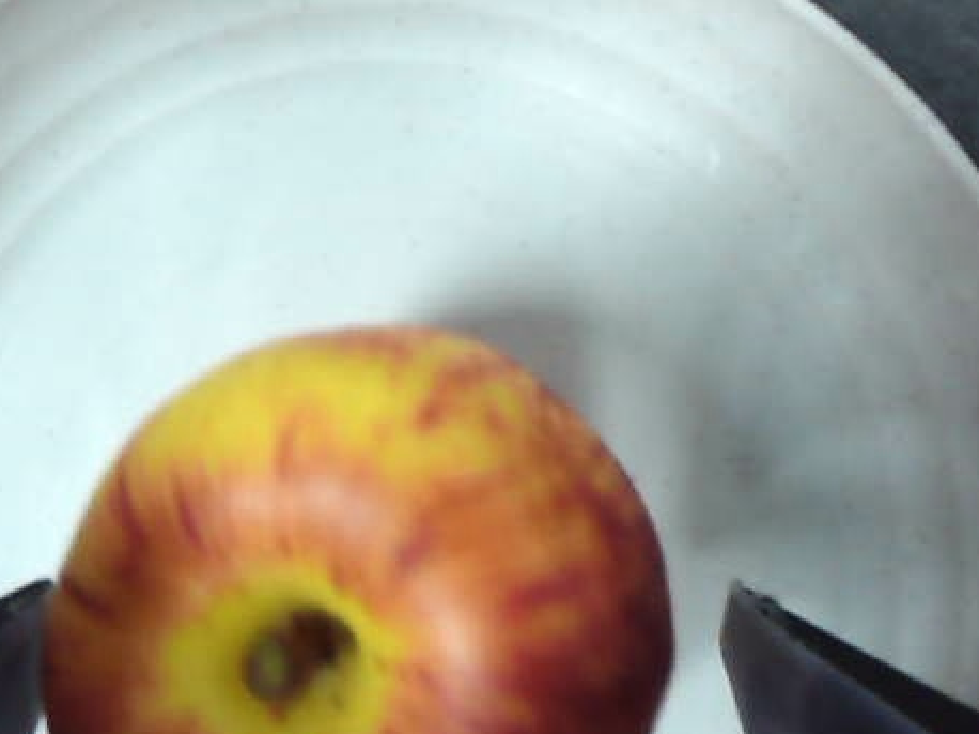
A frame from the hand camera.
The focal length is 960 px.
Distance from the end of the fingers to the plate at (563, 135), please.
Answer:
0.074m
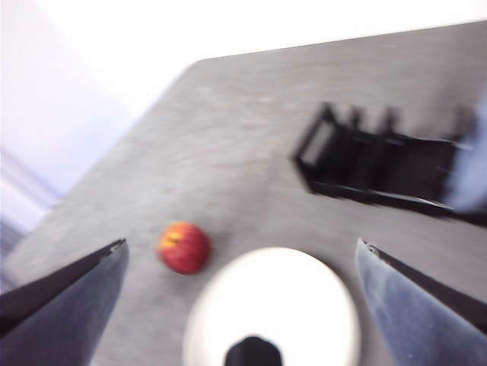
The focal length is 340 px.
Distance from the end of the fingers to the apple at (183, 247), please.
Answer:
0.362m
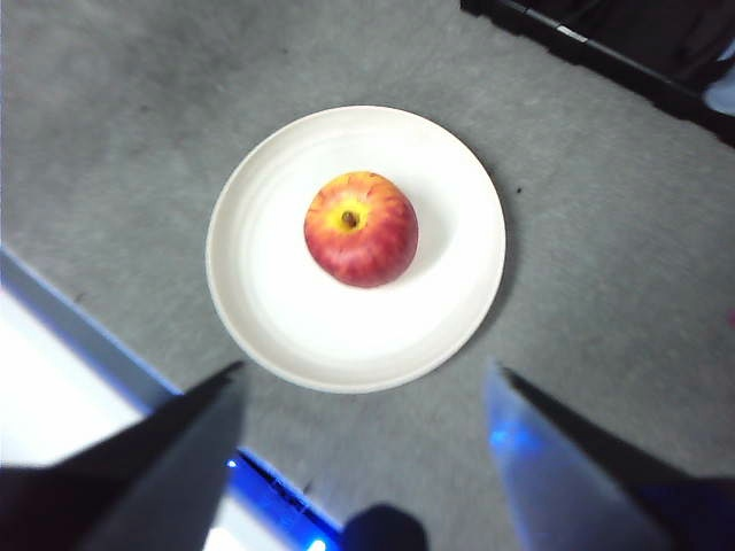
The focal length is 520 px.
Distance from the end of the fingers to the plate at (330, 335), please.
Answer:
0.218m
